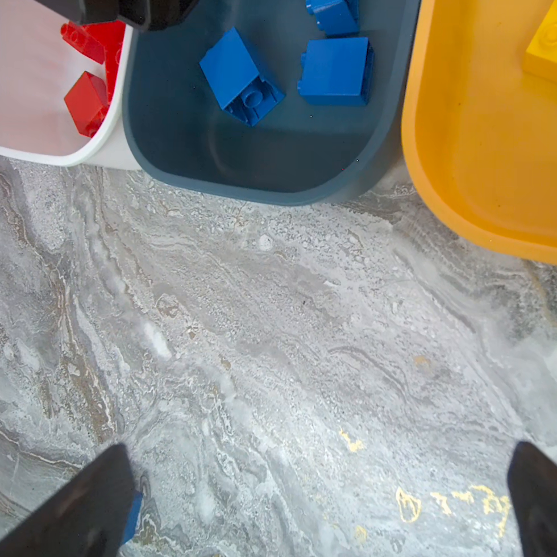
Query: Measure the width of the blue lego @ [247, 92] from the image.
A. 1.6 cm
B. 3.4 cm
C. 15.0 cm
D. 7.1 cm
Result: B. 3.4 cm
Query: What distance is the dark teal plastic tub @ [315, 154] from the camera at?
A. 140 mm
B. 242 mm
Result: B. 242 mm
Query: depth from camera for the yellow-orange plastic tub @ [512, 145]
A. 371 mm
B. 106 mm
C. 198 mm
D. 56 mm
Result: C. 198 mm
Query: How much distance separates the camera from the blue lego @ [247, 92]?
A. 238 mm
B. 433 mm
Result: A. 238 mm
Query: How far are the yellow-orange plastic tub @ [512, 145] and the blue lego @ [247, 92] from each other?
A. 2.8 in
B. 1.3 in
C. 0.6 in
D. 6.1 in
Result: D. 6.1 in
